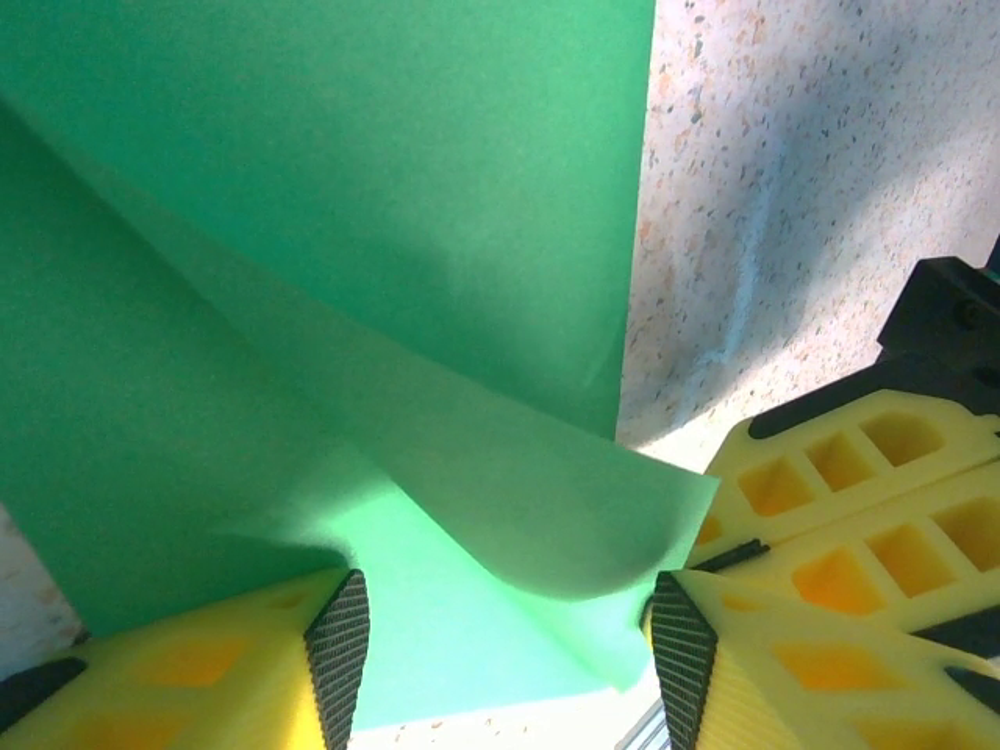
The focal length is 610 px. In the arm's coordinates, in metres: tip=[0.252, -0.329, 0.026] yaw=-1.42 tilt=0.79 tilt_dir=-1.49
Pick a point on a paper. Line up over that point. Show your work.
Paper: pixel (516, 516)
Spot straight below the gripper: (453, 553)
Offset right in the picture: about 0.009 m
Offset up in the picture: about 0.007 m
Picture right, in the arm's axes = (cos(yaw), sin(yaw)) = (cos(-1.42), sin(-1.42)) = (0.150, -0.989)
Picture up, in the arm's axes = (-sin(yaw), cos(yaw)) = (0.989, 0.150)
Move = offset right * picture right + offset up * picture up = 0.009 * (0.150, -0.989) + 0.007 * (0.989, 0.150) = (0.008, -0.008) m
Target = tip + move = (0.252, -0.329) + (0.008, -0.008) = (0.260, -0.337) m
Length of the move = sqrt(0.008^2 + (-0.008)^2) = 0.011 m
Lined up before the move (within 0.02 m)? 0.011 < 0.02, so yes
